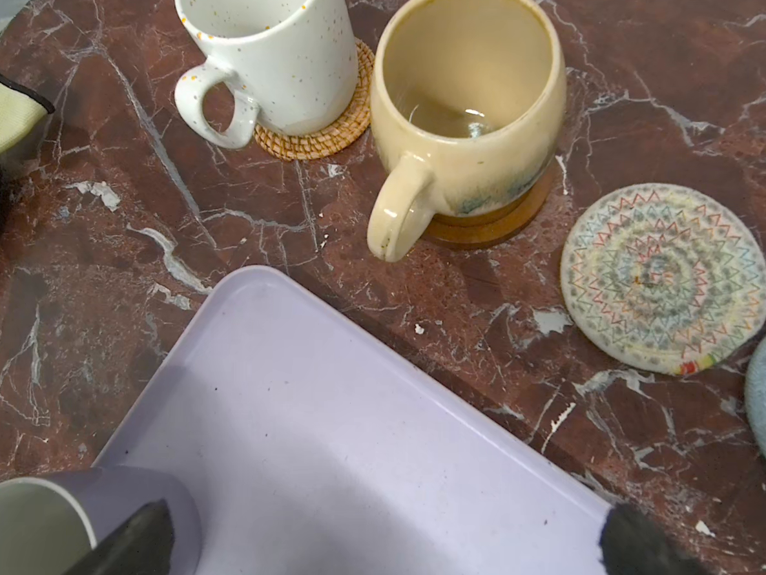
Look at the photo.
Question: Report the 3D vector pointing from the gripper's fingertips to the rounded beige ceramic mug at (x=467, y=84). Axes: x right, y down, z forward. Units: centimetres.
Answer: (5.2, -15.9, 17.1)

